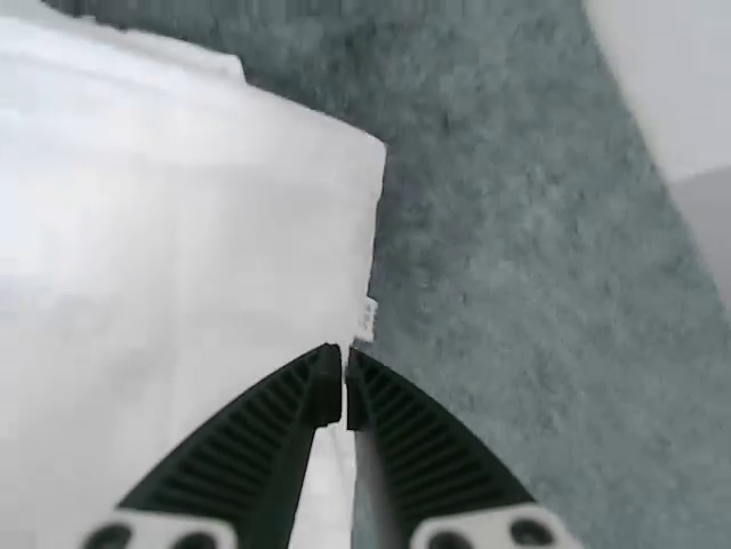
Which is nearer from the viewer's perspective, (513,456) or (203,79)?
(203,79)

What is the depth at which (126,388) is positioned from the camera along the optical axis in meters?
0.15

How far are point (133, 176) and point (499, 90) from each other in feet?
0.45

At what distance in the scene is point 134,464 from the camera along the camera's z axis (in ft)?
0.50

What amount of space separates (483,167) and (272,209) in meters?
0.09

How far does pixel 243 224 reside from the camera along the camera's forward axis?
165mm

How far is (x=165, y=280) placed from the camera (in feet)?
0.52

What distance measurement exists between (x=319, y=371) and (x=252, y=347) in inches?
2.05

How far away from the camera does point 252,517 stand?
81 millimetres

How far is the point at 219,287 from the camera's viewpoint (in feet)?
0.53

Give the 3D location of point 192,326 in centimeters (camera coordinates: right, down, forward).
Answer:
(-5.7, 1.6, 16.0)

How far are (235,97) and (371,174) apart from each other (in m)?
0.05

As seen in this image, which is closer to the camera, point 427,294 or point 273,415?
point 273,415

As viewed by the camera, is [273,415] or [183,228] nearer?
[273,415]

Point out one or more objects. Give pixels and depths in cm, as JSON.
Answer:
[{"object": "white shirt", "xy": [149, 229], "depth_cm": 15.6}]

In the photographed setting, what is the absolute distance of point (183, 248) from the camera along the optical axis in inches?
6.26

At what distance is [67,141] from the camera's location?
0.494 ft

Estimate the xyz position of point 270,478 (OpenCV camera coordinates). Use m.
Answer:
(-0.018, 0.035, 0.089)
